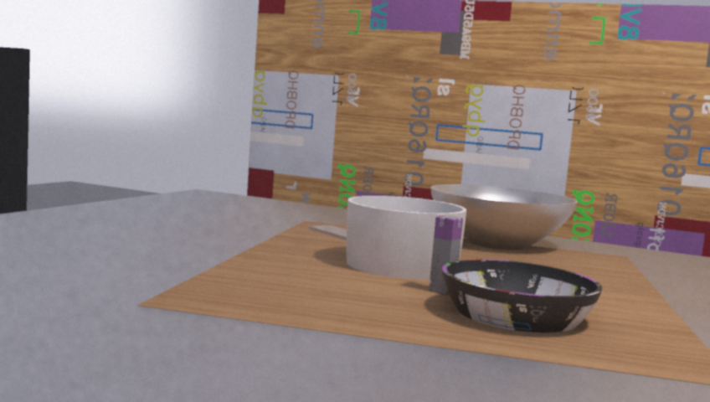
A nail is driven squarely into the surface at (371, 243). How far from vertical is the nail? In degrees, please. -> 87
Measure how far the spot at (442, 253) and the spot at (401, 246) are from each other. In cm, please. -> 5
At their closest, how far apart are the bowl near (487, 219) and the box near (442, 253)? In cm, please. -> 18
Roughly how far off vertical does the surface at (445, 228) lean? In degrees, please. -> 0
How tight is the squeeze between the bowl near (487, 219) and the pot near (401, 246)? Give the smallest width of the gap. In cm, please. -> 7
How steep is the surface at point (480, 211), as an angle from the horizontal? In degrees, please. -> 63
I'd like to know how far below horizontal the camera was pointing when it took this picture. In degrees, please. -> 7
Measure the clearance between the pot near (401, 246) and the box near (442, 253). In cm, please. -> 3
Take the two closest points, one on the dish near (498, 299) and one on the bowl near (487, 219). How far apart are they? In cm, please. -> 18
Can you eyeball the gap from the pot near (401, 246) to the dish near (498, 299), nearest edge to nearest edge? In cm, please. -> 5
